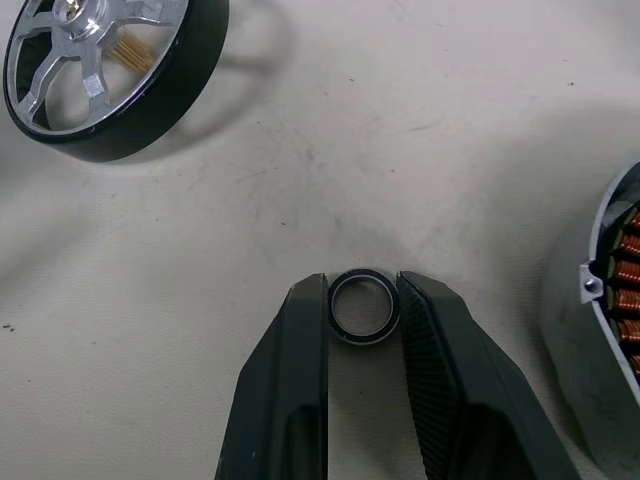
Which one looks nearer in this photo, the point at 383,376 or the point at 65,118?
the point at 383,376

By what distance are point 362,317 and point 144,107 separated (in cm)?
8.0

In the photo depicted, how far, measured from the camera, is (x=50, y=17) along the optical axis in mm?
127

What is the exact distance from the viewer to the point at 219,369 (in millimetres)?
100

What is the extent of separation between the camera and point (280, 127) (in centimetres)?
12.6

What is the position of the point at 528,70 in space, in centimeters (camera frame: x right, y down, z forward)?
(6.4, -5.2, 11.7)

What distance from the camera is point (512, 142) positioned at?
0.11 meters

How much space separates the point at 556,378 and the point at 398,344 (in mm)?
35

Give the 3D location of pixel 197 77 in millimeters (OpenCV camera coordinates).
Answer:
(-33, -45, 108)

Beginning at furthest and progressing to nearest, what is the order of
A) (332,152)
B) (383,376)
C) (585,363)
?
(332,152), (383,376), (585,363)

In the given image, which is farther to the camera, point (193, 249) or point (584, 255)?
point (193, 249)

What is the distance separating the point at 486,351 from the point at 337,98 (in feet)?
0.30

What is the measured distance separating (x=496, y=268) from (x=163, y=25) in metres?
0.12

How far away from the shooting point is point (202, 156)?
0.13 m

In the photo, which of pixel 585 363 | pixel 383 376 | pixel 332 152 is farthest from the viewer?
pixel 332 152

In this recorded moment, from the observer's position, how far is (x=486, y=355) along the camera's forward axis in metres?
0.07

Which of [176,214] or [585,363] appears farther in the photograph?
[176,214]

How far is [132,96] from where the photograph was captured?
102mm

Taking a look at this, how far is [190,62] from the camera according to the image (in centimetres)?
10.5

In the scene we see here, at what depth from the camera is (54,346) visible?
112 millimetres

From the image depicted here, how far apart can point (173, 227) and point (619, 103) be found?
0.13m

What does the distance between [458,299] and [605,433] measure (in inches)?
1.36

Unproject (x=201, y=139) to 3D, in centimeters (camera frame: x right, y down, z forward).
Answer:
(-3.8, -3.4, 13.0)
